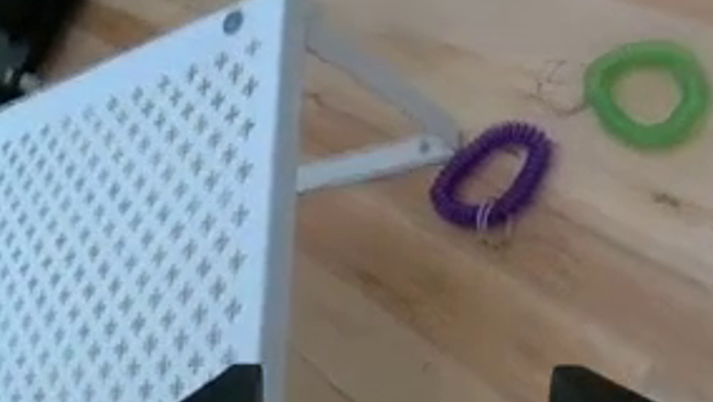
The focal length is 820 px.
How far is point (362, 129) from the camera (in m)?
0.44
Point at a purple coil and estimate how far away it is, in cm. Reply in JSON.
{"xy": [488, 214], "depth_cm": 37.1}
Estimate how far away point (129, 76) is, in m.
0.34
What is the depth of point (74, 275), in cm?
33.0
